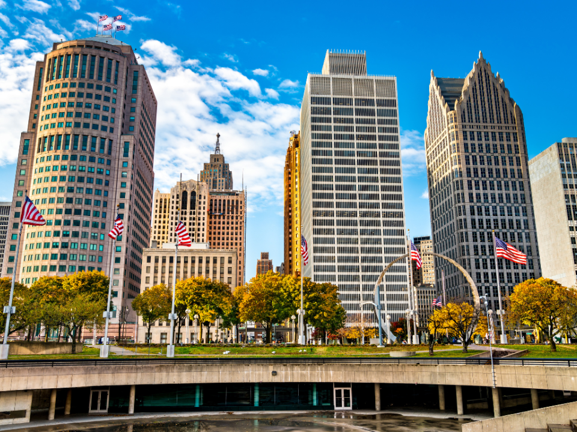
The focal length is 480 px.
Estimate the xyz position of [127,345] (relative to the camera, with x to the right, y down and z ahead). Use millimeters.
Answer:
(-23458, 18998, 70432)

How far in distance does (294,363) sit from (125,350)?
3363 cm

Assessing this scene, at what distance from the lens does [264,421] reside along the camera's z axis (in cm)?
3544

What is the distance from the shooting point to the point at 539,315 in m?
65.8

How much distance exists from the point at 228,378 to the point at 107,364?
983cm

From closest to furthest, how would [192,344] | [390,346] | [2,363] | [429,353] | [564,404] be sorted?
1. [564,404]
2. [2,363]
3. [429,353]
4. [390,346]
5. [192,344]

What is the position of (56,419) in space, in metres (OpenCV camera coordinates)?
(-17.67, 15.48, 36.73)

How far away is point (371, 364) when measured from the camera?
40.9 meters

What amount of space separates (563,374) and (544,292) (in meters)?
40.0

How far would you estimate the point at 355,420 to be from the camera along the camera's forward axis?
3611cm

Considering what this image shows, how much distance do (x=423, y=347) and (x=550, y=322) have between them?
1694 cm

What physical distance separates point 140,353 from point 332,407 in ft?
94.9

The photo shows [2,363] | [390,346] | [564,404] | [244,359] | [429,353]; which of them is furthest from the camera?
[390,346]

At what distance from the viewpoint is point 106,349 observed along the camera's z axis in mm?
48107

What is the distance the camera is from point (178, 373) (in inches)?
1547

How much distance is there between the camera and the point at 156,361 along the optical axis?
4131 centimetres

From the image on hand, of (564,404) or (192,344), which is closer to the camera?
(564,404)

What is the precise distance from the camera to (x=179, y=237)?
175ft

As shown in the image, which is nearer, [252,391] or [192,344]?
[252,391]

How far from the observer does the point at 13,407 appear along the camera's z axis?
35.0m

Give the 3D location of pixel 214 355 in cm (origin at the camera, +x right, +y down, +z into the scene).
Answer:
(-826, 1568, 5411)

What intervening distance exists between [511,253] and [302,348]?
29632 mm

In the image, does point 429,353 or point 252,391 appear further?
point 429,353
